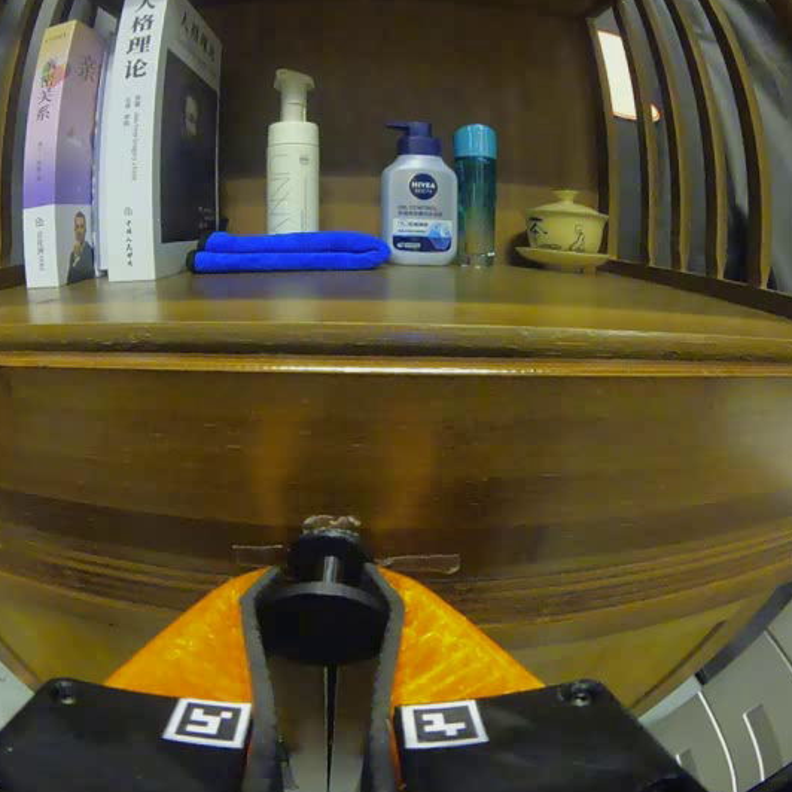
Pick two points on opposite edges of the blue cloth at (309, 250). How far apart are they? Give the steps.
Actual span ≈ 13.0 cm
Endpoints: (197, 252), (387, 250)
Span in pixels = √((387 - 197)² + (252 - 250)²) = 190 px
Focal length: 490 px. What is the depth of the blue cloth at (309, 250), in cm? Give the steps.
Depth = focal length · actual span / span in pixels = 490 · 13.0 / 190 = 33.5 cm
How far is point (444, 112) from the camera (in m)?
0.41
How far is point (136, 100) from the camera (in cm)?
24.5
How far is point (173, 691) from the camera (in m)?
0.08
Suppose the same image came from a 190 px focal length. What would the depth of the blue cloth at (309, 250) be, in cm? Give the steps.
Depth = focal length · actual span / span in pixels = 190 · 13.0 / 190 = 13.0 cm
